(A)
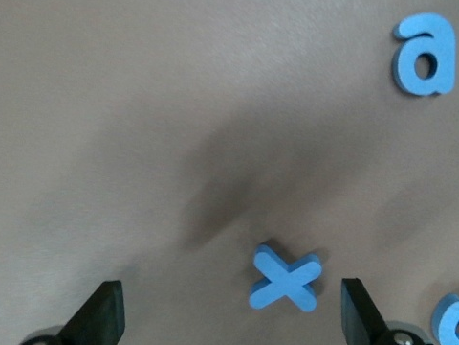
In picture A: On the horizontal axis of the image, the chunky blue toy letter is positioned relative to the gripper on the right.
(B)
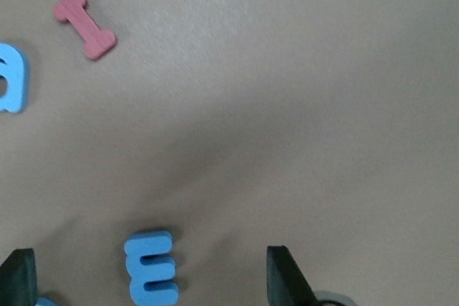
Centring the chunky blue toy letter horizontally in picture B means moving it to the right.
